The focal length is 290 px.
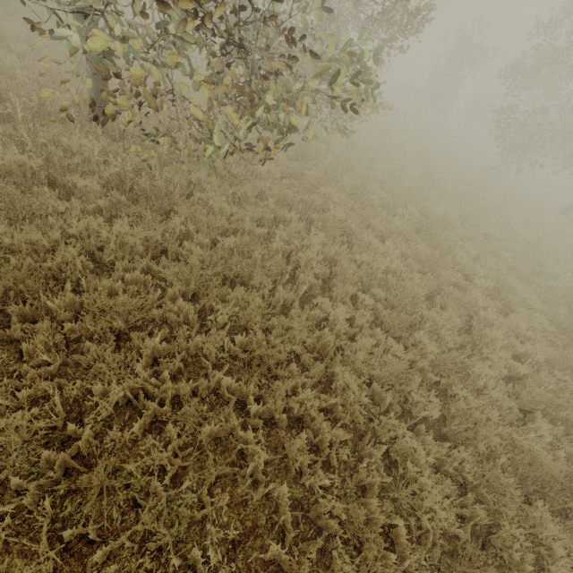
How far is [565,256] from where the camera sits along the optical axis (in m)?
11.0

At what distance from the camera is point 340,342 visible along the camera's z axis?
182 inches

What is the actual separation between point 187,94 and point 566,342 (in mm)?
13456

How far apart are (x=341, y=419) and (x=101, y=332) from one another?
3337 millimetres

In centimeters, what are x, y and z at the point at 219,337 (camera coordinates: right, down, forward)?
(-92, 71, 396)

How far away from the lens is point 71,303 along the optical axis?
147 inches

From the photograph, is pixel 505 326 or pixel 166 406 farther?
pixel 505 326

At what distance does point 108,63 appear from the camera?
9.64ft

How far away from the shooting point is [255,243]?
5691 mm

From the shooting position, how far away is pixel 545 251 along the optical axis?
1045cm

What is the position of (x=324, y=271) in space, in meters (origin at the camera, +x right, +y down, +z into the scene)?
(0.79, -0.31, 5.93)

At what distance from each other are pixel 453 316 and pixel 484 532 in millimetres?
3612

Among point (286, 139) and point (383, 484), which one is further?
point (286, 139)

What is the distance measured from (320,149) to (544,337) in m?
9.41

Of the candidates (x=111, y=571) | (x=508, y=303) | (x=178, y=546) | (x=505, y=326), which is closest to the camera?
(x=111, y=571)

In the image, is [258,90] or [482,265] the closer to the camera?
[258,90]

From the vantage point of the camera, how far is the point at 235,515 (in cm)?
293

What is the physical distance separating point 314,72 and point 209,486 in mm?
4999

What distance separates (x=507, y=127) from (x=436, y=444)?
17.3 meters

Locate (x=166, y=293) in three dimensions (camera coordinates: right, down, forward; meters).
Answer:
(-1.91, 0.11, 4.57)

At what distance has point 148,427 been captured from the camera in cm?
322

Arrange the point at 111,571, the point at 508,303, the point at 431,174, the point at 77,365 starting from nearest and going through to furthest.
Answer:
the point at 111,571, the point at 77,365, the point at 508,303, the point at 431,174

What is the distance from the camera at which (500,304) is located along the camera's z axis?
23.0ft
